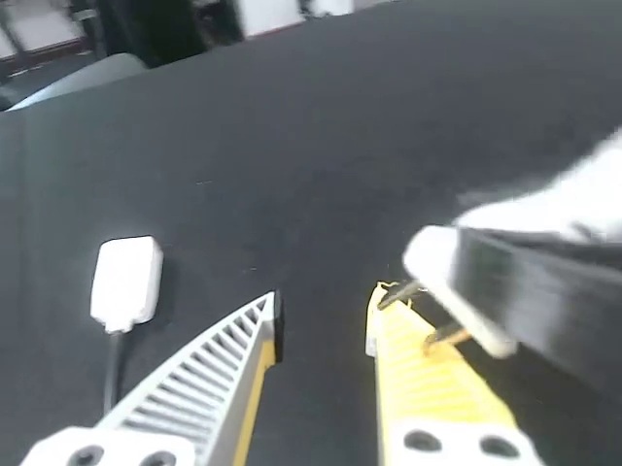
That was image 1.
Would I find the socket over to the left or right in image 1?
left
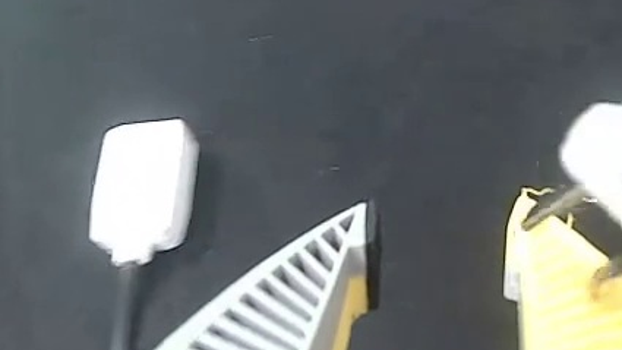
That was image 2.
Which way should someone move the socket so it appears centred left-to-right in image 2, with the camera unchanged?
right
